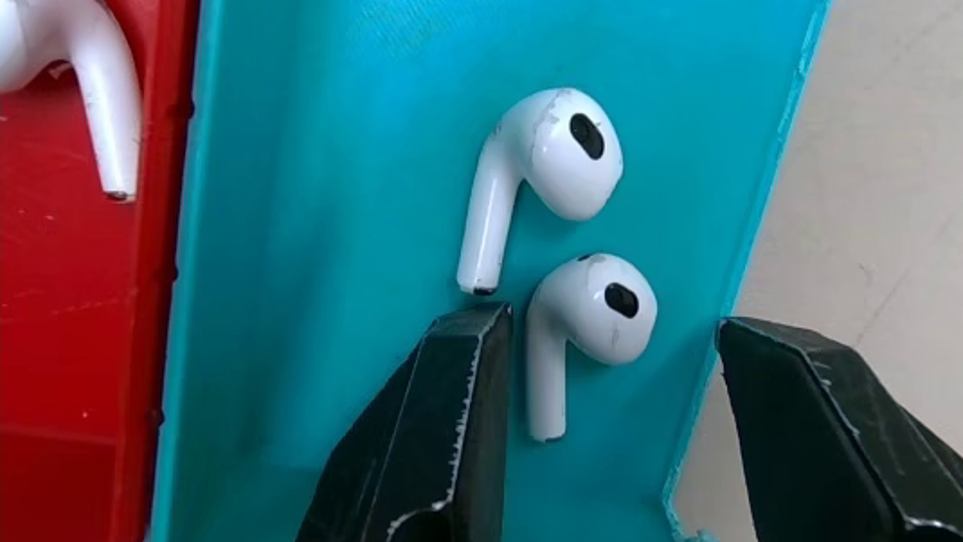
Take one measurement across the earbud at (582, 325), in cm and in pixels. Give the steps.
True size ≈ 2.3 cm
Opposite edges: (528, 382), (637, 270)
Apparent size = √((637 − 528)² + (382 − 270)²) = 156 px
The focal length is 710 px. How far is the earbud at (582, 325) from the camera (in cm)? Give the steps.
Distance from the camera = focal length × true size ÷ apparent size = 710 × 2.3 ÷ 156 = 10.5 cm
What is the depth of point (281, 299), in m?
0.097
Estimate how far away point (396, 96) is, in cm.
9.4
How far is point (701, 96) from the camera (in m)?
0.100
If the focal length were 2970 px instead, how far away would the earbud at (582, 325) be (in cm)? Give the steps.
Distance from the camera = focal length × true size ÷ apparent size = 2970 × 2.3 ÷ 156 = 43.8 cm
